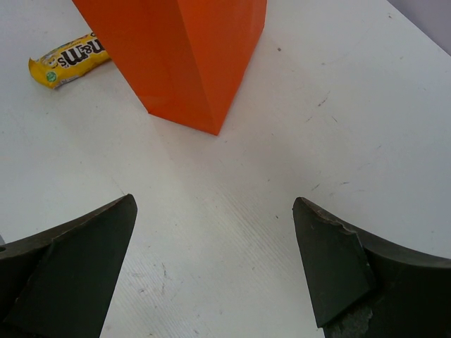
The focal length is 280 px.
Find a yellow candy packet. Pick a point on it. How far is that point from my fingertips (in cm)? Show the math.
Where the fingertips would meet: at (213, 204), depth ≈ 14.9 cm
Yellow candy packet: at (69, 61), depth ≈ 40.1 cm
Ahead = object depth − fingertip depth = 40.1 − 14.9 = 25.2 cm
Right of the fingertips ≈ -22.3 cm
Down from the fingertips ≈ -18.0 cm
Straight-line distance = √(ahead² + right² + down²) = √(25.2² + (-22.3)² + (-18.0)²) = 38.2 cm
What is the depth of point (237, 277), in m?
0.35
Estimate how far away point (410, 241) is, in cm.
36.9
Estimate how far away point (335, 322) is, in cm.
9.6
